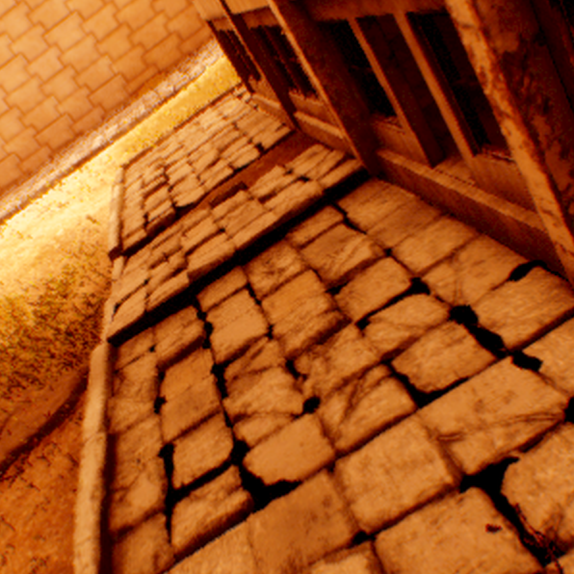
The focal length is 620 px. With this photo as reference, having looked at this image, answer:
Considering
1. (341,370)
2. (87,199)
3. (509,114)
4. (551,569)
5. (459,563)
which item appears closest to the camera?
(551,569)

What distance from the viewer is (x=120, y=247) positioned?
1433 cm

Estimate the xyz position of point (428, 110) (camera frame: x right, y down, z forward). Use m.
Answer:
(2.02, -2.58, 9.41)

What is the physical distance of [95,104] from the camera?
118 feet

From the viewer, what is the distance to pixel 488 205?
255 inches

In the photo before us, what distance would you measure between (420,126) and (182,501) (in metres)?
5.05

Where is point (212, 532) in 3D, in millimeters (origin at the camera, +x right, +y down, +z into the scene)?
(-664, 2135, 5270)

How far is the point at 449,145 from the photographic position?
8.06m

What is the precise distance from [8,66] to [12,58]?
49 centimetres

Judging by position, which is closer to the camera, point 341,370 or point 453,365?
point 453,365

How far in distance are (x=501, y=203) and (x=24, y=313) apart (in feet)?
47.6

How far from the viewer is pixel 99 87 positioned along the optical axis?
117 feet

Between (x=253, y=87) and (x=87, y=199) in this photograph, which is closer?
(x=253, y=87)

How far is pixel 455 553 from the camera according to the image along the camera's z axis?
4055mm

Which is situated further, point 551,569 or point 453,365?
point 453,365

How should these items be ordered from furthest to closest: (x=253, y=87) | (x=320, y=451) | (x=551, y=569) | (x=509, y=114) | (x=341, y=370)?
1. (x=253, y=87)
2. (x=341, y=370)
3. (x=320, y=451)
4. (x=509, y=114)
5. (x=551, y=569)

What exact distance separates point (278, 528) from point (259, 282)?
4249 millimetres

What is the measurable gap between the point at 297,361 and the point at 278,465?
55.3 inches

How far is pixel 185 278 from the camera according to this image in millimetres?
9908

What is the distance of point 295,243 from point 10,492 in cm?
561

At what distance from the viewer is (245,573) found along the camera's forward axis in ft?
15.5

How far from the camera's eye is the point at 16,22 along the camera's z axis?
33.3m

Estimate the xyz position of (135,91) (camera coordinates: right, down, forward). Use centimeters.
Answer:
(-915, -1164, 3618)
